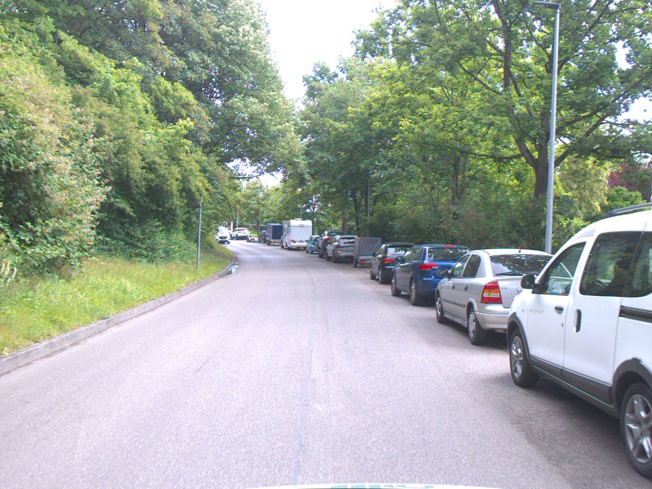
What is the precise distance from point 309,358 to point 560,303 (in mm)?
3762

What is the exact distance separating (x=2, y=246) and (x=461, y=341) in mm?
7445

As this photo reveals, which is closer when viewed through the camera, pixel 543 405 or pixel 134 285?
pixel 543 405

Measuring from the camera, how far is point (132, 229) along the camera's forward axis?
20.6 meters

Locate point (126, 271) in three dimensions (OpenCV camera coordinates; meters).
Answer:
(-4.92, 0.62, 16.45)

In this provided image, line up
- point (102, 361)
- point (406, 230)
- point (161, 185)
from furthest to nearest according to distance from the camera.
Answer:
1. point (406, 230)
2. point (161, 185)
3. point (102, 361)

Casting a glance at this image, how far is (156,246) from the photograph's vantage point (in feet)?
72.1

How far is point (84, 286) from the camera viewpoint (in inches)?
511

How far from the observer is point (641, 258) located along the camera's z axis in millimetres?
4757

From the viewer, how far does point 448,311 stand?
40.1ft

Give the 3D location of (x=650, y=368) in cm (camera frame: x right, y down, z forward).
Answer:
(215, 78, 429)

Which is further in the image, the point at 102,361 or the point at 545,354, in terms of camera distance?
the point at 102,361

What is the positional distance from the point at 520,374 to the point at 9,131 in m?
9.60

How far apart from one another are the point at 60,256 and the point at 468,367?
8826 millimetres

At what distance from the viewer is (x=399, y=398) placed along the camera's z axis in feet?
21.5

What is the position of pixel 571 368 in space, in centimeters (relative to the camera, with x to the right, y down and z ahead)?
(217, 104, 576)

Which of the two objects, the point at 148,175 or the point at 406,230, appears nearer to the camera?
the point at 148,175

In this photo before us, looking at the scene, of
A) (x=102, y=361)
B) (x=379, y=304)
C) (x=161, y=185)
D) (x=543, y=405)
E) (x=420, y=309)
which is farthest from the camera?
(x=161, y=185)

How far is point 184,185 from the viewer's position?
23.6 metres

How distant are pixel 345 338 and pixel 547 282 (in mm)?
4593

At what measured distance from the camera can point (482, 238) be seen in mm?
20183

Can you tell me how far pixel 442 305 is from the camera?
12.6m

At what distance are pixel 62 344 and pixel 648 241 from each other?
7678 millimetres
